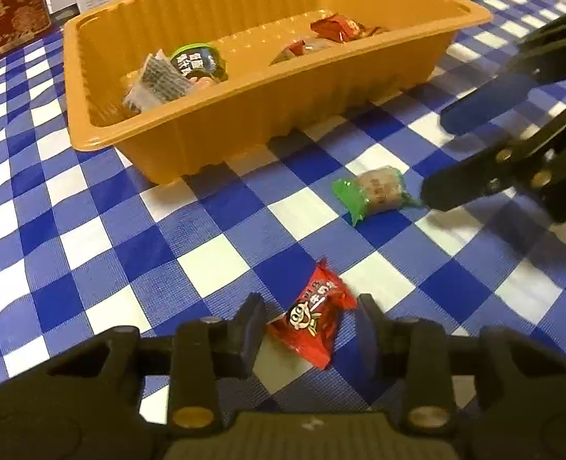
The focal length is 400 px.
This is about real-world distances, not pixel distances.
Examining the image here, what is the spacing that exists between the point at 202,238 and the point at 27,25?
16.63 inches

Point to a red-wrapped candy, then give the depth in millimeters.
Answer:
(315, 322), 154 millimeters

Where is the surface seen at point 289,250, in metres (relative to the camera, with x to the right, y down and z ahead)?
(0.003, 0.010, 0.198)

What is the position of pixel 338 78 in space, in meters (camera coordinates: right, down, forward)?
(0.032, -0.089, 0.223)

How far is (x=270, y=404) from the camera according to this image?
151 millimetres

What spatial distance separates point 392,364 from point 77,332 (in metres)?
0.151

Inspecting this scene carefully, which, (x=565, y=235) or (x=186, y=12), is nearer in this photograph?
(x=565, y=235)

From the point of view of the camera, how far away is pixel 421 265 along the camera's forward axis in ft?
0.613

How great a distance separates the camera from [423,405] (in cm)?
6.4

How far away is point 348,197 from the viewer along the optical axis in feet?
0.687

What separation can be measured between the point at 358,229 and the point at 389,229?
1.6 centimetres

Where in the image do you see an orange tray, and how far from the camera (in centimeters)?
(452,7), 23.9 centimeters

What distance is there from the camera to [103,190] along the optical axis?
231 mm

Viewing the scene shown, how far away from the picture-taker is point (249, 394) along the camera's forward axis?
0.154m

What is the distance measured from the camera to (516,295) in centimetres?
16.8

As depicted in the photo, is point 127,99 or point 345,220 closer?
point 345,220

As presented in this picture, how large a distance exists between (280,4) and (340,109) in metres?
0.168

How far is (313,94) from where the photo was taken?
22.6cm

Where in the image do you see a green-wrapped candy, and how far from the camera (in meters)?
(374,193), 0.200 meters

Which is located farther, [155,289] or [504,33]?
[504,33]
